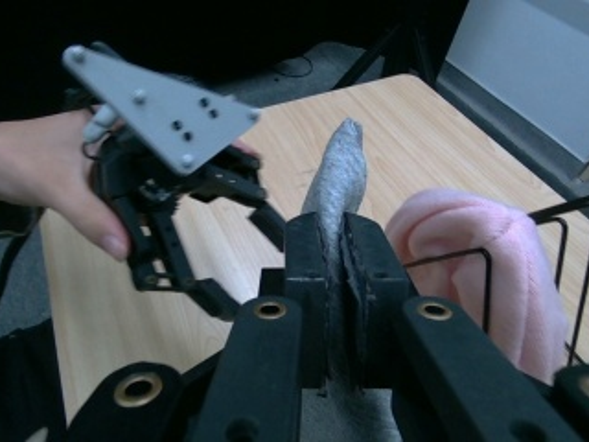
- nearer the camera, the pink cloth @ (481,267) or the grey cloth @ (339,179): The grey cloth.
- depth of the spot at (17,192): 23cm.
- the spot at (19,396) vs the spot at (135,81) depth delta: 22cm.
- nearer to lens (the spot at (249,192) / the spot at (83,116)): The spot at (83,116).
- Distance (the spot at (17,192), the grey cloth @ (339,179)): 21cm.
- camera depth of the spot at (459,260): 25cm.
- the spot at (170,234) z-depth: 24cm.
